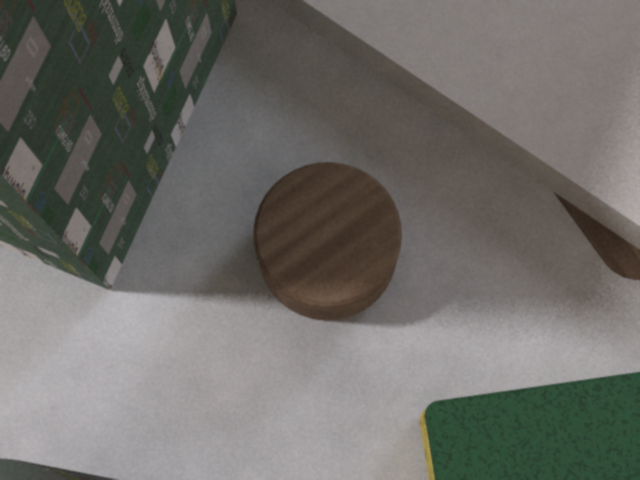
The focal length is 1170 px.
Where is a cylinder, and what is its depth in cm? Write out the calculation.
Position in the image: (327, 240)
Edge pixels: (312, 164), (346, 317)
Span in the image = sqrt((346 - 312)**2 + (317 - 164)**2) = 157 px
Actual span ~ 4.4 cm
Depth = focal length * actual span / span in the image = 1170 * 4.4 / 157 = 32.8 cm
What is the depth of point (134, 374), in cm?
33.1
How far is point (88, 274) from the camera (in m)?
0.32
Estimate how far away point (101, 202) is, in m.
0.29
